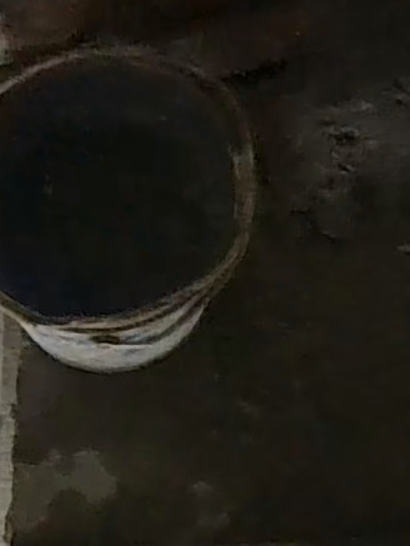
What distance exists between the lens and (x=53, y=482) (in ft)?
1.749

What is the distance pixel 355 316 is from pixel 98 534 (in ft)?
0.865

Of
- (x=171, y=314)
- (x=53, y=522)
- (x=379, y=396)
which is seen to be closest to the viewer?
(x=171, y=314)

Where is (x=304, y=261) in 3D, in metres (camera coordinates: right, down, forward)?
(0.079, -0.008, 0.585)

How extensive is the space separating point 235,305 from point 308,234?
82mm

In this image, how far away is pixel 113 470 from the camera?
0.538 m

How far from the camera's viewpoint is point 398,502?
55.2 cm

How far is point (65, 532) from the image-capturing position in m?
0.522

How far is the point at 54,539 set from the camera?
0.520 metres

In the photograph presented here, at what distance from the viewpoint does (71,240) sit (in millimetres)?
526

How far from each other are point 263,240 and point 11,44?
0.849ft

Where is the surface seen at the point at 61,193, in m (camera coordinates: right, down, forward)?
(-0.103, -0.057, 0.518)

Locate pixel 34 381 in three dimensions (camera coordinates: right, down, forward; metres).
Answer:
(-0.133, 0.085, 0.549)

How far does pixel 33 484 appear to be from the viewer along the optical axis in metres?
0.532

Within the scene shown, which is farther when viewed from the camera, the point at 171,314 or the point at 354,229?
the point at 354,229

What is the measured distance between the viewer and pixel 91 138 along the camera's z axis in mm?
517

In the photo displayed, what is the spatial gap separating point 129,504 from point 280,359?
0.163 meters

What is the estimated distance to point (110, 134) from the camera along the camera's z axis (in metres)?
0.518

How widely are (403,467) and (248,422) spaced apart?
128mm

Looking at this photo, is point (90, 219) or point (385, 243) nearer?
point (90, 219)

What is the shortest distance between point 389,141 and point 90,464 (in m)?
0.343

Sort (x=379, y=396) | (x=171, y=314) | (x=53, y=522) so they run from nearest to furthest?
(x=171, y=314)
(x=53, y=522)
(x=379, y=396)

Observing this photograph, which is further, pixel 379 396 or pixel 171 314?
pixel 379 396
